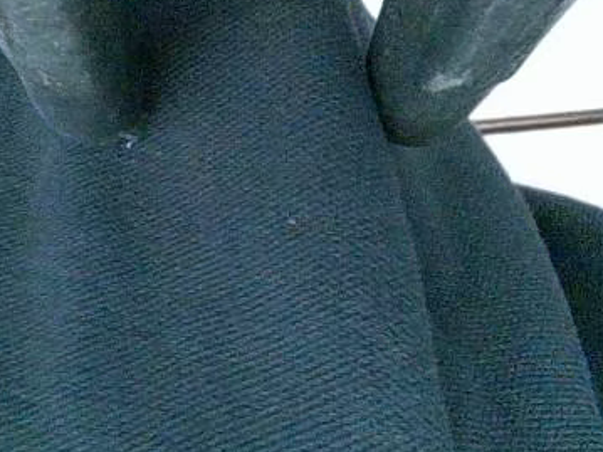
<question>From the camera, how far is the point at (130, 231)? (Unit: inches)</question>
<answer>Its depth is about 3.5 in.</answer>
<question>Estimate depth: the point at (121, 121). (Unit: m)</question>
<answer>About 0.089 m from the camera.</answer>
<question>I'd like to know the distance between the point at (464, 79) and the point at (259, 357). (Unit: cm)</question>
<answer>Somewhere around 4.1 cm.</answer>
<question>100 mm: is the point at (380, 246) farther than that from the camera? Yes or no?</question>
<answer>No</answer>
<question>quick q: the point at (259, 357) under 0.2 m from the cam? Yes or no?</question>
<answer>Yes</answer>
